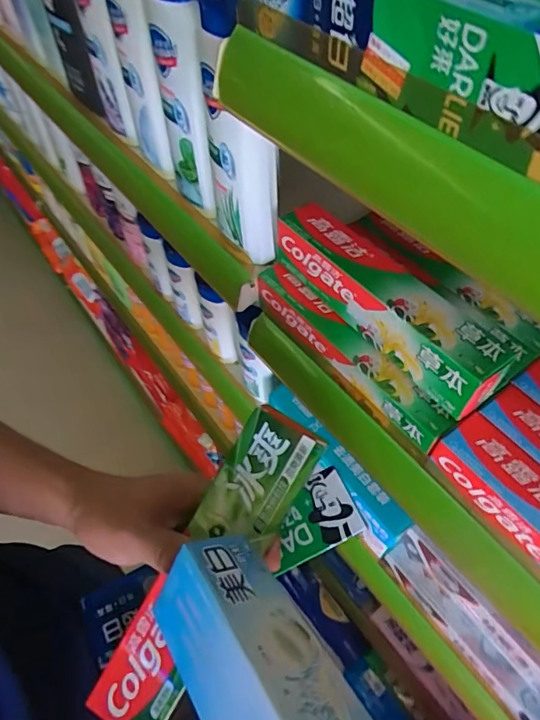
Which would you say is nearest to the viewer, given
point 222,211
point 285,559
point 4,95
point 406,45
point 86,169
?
point 406,45

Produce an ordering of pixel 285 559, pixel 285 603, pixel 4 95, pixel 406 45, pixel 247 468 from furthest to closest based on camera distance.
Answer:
pixel 4 95
pixel 285 559
pixel 247 468
pixel 285 603
pixel 406 45

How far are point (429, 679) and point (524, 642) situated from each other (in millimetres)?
340

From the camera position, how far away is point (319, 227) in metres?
0.39

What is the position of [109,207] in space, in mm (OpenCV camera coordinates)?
(-297, -281, 881)

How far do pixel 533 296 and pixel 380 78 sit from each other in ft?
0.36

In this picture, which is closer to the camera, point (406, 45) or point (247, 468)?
point (406, 45)

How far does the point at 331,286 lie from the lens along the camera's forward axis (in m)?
0.38

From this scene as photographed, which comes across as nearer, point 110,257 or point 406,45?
point 406,45

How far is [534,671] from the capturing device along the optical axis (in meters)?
0.45

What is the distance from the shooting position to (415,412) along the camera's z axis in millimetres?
341

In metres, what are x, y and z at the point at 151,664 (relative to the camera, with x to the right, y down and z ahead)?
(-0.069, 0.177, 0.278)

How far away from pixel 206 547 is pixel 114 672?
4.75 inches

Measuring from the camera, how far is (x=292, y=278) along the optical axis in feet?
1.37

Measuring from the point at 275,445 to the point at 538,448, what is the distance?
18.5cm

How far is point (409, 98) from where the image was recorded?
0.635 ft

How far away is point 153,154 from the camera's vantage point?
1.680 feet

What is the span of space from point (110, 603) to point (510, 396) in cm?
31.7

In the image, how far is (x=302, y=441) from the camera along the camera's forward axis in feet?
0.89

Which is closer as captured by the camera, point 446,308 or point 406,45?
point 406,45

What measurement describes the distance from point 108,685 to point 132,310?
1008 millimetres

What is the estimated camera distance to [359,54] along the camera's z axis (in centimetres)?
20.3

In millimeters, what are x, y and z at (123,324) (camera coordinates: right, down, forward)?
(-499, -120, 1624)
